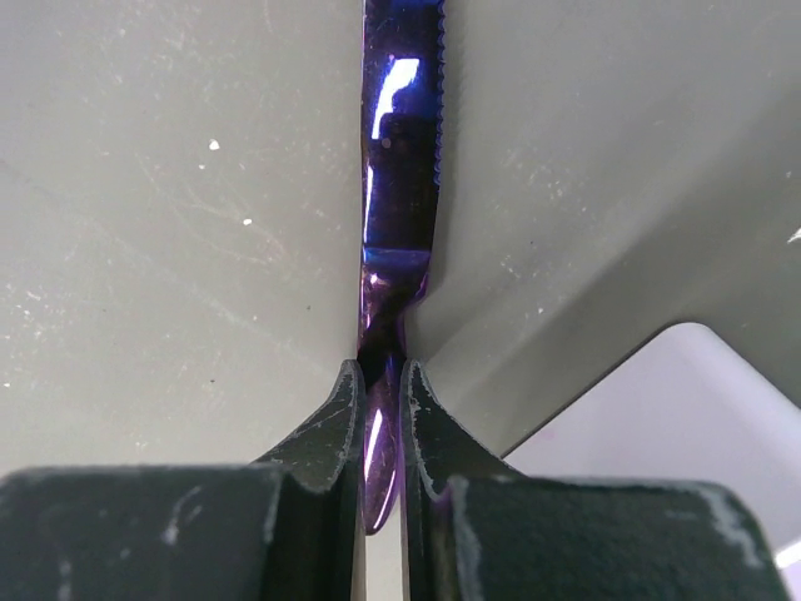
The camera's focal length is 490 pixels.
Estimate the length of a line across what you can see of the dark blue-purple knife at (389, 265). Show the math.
Physical size ≈ 1.8 cm
Endpoints: (361, 265), (428, 267)
Size in pixels = sqrt((428 - 361)^2 + (267 - 265)^2) = 67 px
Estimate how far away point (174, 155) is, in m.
0.128
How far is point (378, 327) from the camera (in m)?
0.139
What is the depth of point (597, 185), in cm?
12.6
